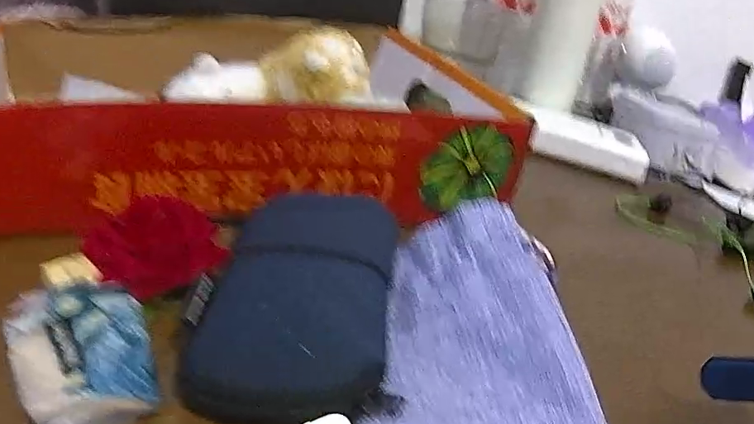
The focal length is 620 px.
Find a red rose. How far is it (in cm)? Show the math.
Position in the image: (157, 245)
Opposite edges: (101, 273), (210, 217)
Size in pixels = √((210 − 101)² + (273 − 217)²) = 123 px
True size ≈ 5.2 cm
Depth = focal length × true size / size in pixels = 620 × 5.2 / 123 = 26.2 cm
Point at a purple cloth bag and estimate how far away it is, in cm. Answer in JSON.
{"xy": [484, 346], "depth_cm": 24.0}
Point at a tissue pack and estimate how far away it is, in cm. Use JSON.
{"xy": [81, 358], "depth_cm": 19.8}
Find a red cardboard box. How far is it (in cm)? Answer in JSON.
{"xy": [213, 172], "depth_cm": 29.1}
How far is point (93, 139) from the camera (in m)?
0.26
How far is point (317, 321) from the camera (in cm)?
21.3
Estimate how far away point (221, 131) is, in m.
0.28
